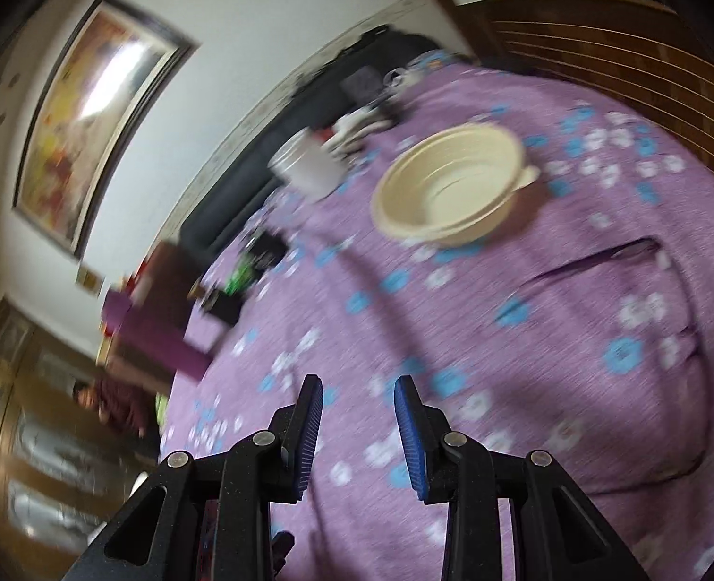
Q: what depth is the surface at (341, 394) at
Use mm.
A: 242 mm
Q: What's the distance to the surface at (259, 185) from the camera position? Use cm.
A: 142.6 cm
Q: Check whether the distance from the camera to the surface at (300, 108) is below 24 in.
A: nope
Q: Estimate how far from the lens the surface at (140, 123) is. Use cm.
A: 117.4 cm
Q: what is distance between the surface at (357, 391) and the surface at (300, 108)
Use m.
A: 1.454 m
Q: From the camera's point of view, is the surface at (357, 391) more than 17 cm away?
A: yep
